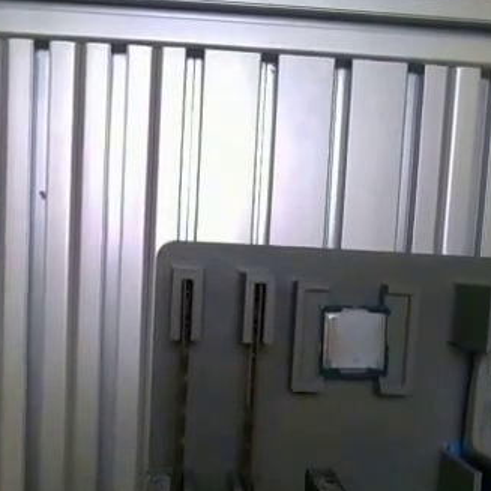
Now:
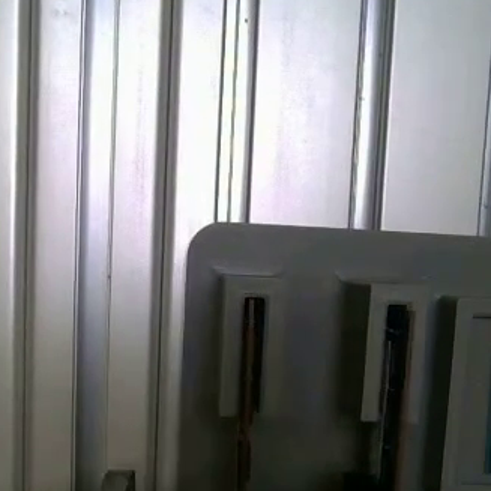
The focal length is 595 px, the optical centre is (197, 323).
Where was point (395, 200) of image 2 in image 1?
[273, 228]
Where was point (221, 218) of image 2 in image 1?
[181, 238]
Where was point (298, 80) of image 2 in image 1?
[220, 163]
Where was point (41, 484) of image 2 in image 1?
[78, 380]
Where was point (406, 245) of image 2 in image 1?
[276, 252]
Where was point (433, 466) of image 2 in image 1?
[290, 371]
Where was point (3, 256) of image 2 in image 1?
[61, 255]
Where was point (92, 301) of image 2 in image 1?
[108, 280]
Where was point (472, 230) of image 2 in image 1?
[316, 244]
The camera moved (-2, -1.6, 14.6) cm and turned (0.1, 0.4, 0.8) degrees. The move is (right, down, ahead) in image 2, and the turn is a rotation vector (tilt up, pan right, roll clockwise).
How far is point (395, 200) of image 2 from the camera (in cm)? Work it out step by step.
Same point in image 1: (273, 228)
Lens distortion: small
With the camera's turn undone = (273, 228) rotated by (-0.1, -0.4, -0.8) degrees = (267, 228)
Disparity in x = 267 - 395 = -128 px
Pixels from centre = 267 - 197 = 70 px
Depth = (focal length × move right - pixels from centre × move ahead) / disparity = (595 × (-2) - 70 × 14.6) / (-128) = (-1190 - 1022) / (-128) = -2212 / (-128) = 17.3 cm
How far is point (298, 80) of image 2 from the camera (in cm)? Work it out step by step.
Same point in image 1: (220, 163)
Lens distortion: small
With the camera's turn undone = (220, 163) rotated by (-0.1, -0.4, -0.8) degrees = (214, 164)
Disparity in x = 214 - 298 = -84 px
Pixels from centre = 214 - 197 = 17 px
Depth = (focal length × move right - pixels from centre × move ahead) / disparity = (595 × (-2) - 17 × 14.6) / (-84) = (-1190 - 248.2) / (-84) = -1438.2 / (-84) = 17.1 cm
